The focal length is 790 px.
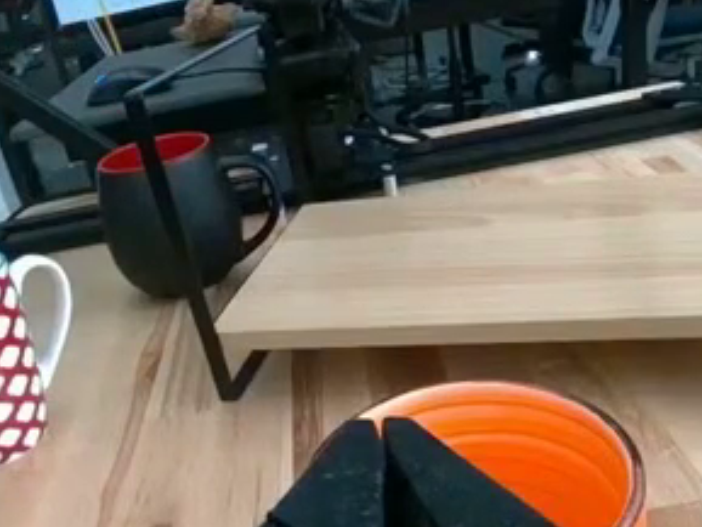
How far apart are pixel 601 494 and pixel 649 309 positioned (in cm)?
19.1

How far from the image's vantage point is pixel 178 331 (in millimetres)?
548

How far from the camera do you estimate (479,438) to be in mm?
241

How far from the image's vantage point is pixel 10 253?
75.8 cm

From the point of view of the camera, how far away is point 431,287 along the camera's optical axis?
44.1cm

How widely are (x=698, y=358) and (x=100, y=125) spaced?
0.84 meters

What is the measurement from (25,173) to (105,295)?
2.88m

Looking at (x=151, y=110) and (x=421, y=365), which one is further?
(x=151, y=110)

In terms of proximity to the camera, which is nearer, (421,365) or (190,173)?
(421,365)

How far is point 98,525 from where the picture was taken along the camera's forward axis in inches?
14.38

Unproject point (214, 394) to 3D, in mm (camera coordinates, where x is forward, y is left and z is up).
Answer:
(460, 81, -78)

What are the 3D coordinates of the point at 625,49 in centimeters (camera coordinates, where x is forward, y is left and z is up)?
(293.4, -97.9, 76.1)

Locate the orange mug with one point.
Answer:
[501, 460]

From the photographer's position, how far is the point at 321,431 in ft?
1.34

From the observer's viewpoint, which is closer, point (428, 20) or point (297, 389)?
point (297, 389)

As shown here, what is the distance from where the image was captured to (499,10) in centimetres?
108.5

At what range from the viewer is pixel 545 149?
0.77 m

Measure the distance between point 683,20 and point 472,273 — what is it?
318.1cm
